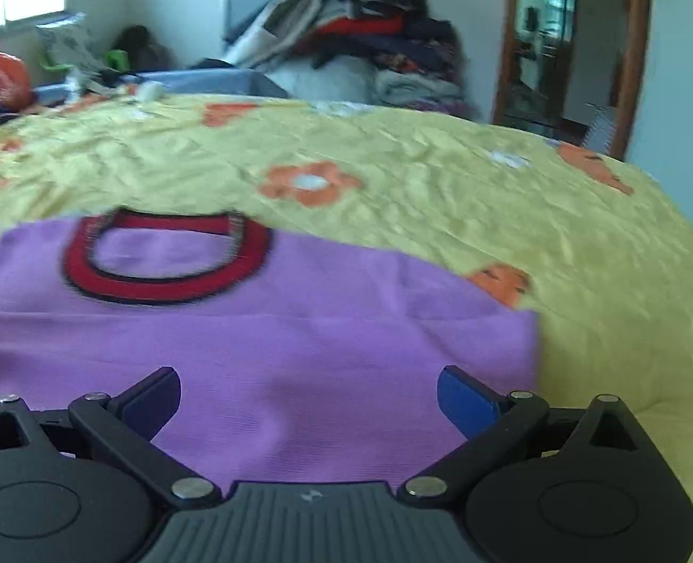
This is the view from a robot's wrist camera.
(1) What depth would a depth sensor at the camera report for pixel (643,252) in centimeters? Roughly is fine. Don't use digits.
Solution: thirty-one centimetres
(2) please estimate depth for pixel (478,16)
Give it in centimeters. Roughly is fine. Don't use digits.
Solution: one hundred eighty-two centimetres
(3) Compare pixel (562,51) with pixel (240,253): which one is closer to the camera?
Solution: pixel (240,253)
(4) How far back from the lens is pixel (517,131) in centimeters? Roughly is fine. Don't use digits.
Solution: fifty-nine centimetres
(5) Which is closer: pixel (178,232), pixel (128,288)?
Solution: pixel (128,288)
